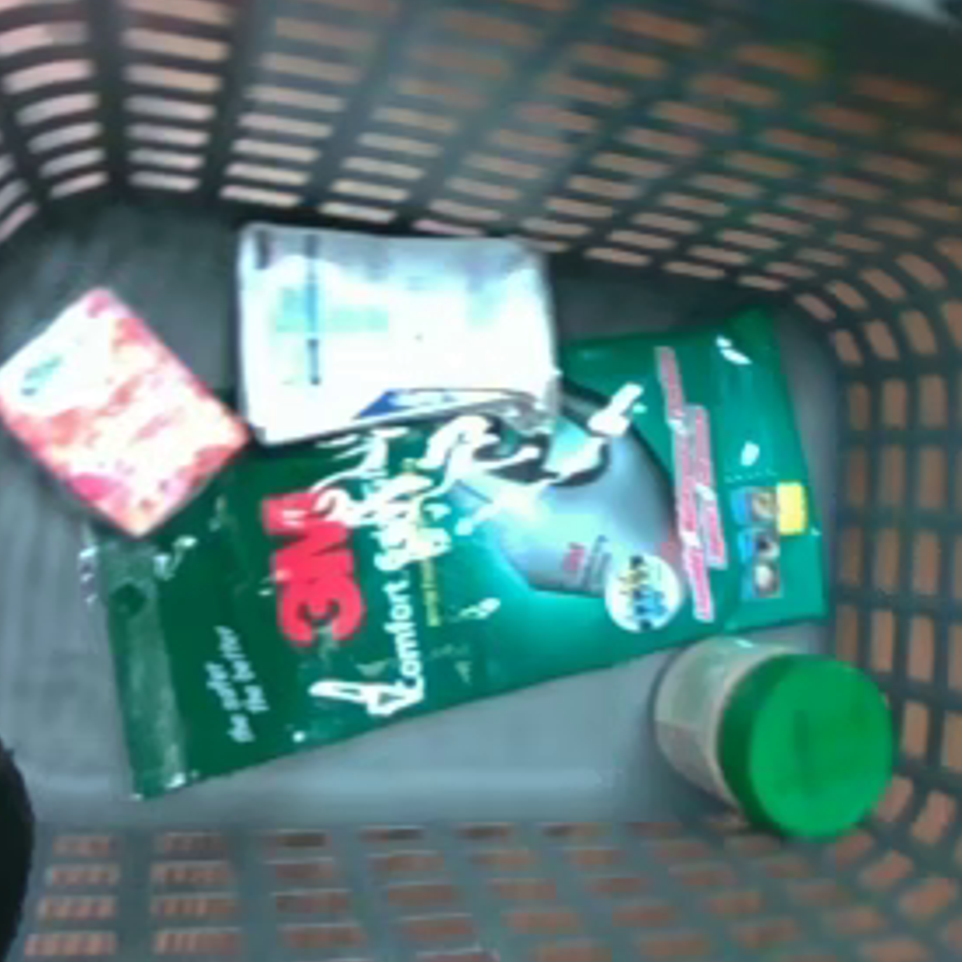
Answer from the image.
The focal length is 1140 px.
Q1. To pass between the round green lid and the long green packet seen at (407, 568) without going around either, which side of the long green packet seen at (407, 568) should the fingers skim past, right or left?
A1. Right.

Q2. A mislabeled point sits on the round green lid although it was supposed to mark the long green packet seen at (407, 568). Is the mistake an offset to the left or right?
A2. Right.

